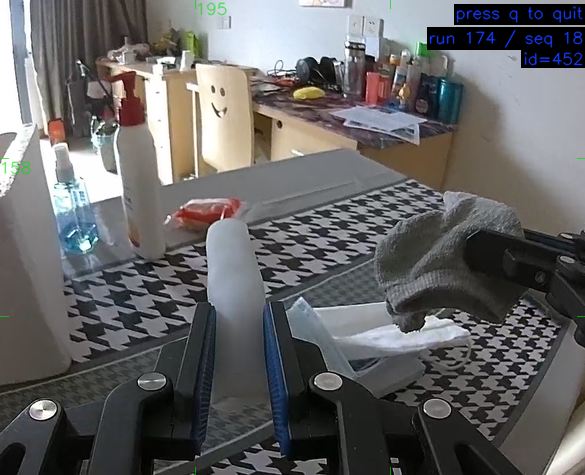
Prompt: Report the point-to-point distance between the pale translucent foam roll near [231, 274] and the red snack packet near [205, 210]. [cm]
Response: 29.5 cm

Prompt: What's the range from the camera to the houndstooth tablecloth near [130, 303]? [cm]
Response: 30.9 cm

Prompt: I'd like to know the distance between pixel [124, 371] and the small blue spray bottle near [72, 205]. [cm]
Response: 19.6 cm

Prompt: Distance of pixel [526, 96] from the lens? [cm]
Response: 89.6 cm

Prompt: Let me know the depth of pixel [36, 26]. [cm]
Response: 225.2 cm

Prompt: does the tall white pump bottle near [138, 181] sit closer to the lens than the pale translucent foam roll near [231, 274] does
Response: no

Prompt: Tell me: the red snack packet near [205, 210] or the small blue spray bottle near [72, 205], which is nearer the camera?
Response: the small blue spray bottle

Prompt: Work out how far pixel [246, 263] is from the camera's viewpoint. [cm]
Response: 14.7 cm

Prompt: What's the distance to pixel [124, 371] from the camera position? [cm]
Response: 24.4 cm

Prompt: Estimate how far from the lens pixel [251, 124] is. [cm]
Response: 108.4 cm

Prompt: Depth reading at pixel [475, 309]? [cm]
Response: 13.9 cm

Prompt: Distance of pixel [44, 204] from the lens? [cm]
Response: 26.0 cm

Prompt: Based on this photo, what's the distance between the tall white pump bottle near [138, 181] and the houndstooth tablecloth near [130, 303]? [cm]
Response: 11.7 cm

